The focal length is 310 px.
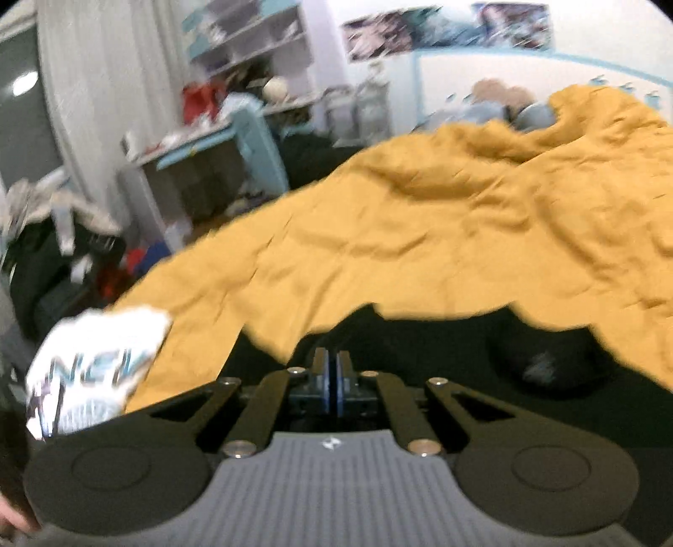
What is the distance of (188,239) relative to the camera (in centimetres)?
222.6

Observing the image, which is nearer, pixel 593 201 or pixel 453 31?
pixel 593 201

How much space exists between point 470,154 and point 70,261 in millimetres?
2033

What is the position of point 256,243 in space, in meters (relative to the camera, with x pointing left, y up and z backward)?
(0.151, 0.078, -0.603)

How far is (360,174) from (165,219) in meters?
1.87

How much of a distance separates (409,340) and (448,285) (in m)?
0.12

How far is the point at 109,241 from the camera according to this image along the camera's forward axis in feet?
4.96

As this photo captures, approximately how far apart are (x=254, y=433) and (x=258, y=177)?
1.35m

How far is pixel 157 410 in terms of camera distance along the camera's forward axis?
6.7cm

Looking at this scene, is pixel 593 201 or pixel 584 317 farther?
pixel 593 201

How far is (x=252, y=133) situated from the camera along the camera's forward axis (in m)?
1.07

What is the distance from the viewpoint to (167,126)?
2.03 m

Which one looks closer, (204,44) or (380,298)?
(380,298)

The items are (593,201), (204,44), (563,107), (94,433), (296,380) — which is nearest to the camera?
(94,433)

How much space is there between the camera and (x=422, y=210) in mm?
626

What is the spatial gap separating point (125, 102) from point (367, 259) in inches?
93.40

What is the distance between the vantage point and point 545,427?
0.178 ft

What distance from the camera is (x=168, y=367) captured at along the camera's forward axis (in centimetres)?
40.4

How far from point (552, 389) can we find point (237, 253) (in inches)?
21.67

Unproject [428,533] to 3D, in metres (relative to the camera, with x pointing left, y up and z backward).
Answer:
(-0.014, -0.037, -0.034)

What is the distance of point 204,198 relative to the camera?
245.7 centimetres

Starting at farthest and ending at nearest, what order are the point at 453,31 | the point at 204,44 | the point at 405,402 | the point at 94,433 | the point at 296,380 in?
the point at 204,44 > the point at 453,31 > the point at 296,380 > the point at 405,402 > the point at 94,433

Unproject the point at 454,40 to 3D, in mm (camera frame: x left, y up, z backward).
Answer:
(-668, 1342, -1251)
